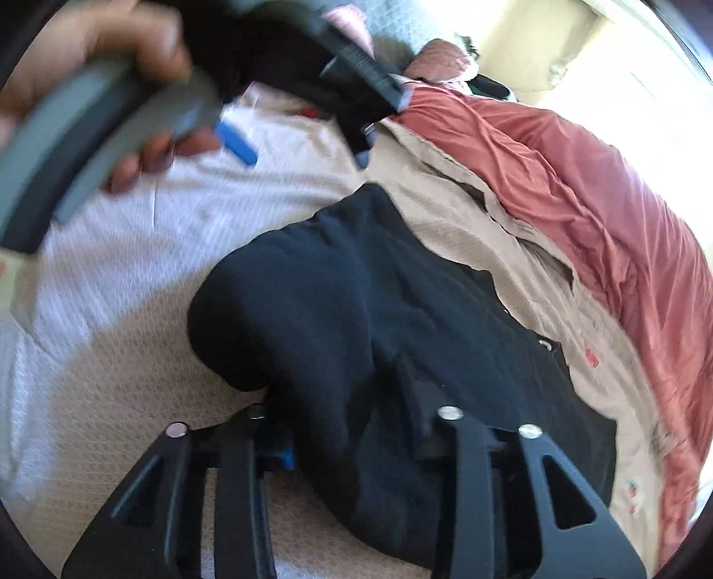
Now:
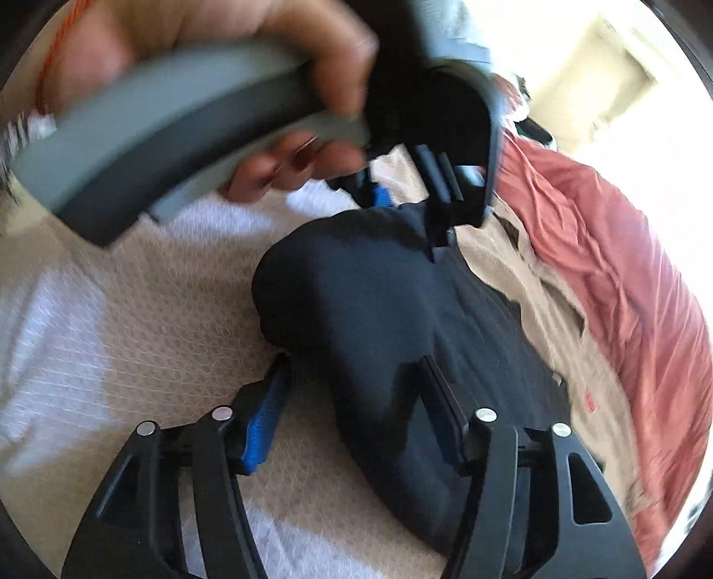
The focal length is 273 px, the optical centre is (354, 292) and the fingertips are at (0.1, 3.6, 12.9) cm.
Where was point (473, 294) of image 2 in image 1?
[425, 280]
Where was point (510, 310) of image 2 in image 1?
[478, 284]
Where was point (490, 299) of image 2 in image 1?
[450, 278]
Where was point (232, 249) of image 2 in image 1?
[159, 296]
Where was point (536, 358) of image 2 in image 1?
[515, 329]
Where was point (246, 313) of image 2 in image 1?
[179, 357]
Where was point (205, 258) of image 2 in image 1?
[135, 311]
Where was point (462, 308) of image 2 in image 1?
[410, 301]
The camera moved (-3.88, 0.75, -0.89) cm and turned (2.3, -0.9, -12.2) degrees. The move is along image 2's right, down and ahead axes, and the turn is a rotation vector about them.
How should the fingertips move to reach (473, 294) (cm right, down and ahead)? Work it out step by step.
In image 1: (425, 280)
Lens distortion: too large to triangulate
Estimated depth ≈ 18.4 cm
Right of the camera ≈ 8.6 cm
Down from the camera ≈ 0.1 cm
Offset = (right, down, depth) − fingertips = (8.6, 0.1, 18.4) − (0.1, 3.6, 12.9) = (8.5, -3.5, 5.5) cm
Is that point where the fingertips would close? no
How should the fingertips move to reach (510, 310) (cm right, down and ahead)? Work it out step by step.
In image 1: (478, 284)
Lens distortion: too large to triangulate
Estimated depth ≈ 23.7 cm
Right of the camera ≈ 15.4 cm
Down from the camera ≈ 1.8 cm
Offset = (right, down, depth) − fingertips = (15.4, 1.8, 23.7) − (0.1, 3.6, 12.9) = (15.3, -1.8, 10.8) cm
Is that point where the fingertips would close? no
